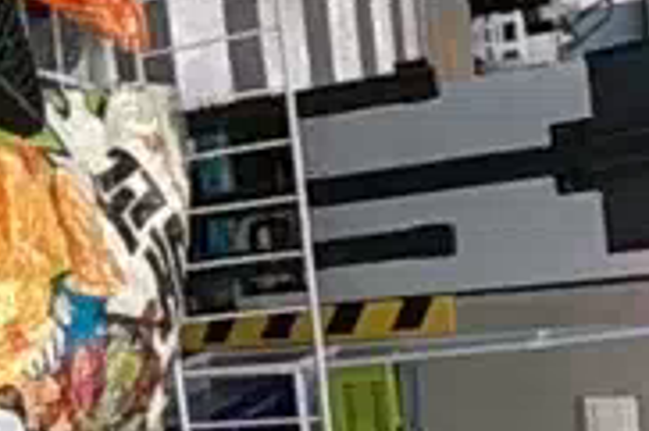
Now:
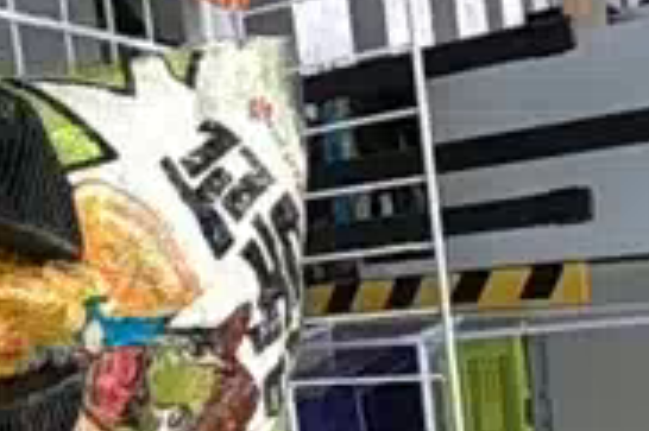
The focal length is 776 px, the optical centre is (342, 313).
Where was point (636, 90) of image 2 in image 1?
[495, 137]
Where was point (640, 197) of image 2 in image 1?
[497, 233]
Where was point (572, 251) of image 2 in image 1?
[439, 283]
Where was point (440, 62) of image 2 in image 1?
[316, 103]
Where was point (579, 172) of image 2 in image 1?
[442, 209]
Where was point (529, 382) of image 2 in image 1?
[401, 410]
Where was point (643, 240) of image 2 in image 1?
[504, 275]
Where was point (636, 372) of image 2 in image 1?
[499, 398]
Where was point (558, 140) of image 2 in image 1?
[423, 179]
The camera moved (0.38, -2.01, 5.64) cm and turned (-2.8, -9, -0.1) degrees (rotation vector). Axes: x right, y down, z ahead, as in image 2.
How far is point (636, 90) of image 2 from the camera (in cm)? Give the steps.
Same point in image 1: (495, 137)
Lens distortion: small
With the camera's turn undone = (495, 137) rotated by (2.8, 9, 0.1) degrees = (630, 88)
Shift in x = 630 - 636 = -6 px, too small to triangulate
Depth by eye: about 182.1 cm
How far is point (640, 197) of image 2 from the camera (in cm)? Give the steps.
Same point in image 1: (497, 233)
Lens distortion: small
With the camera's turn undone = (497, 233) rotated by (2.8, 9, 0.1) degrees = (631, 190)
Shift in x = 631 - 640 = -9 px, too small to triangulate
Depth by eye: about 184.4 cm
